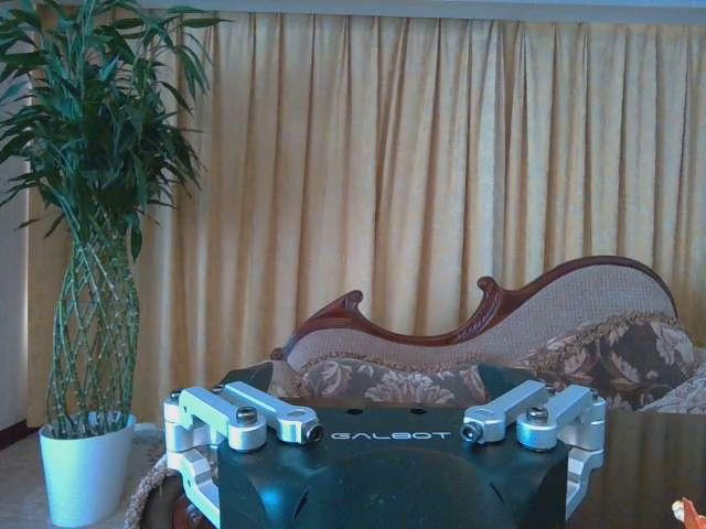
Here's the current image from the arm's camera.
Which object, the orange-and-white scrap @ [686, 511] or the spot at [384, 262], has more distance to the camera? spot at [384, 262]
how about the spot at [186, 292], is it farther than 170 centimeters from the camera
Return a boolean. true
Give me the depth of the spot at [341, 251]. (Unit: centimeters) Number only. 239.3
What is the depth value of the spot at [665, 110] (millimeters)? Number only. 2380
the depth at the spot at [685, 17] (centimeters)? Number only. 229.6
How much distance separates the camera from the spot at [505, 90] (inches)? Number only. 93.4
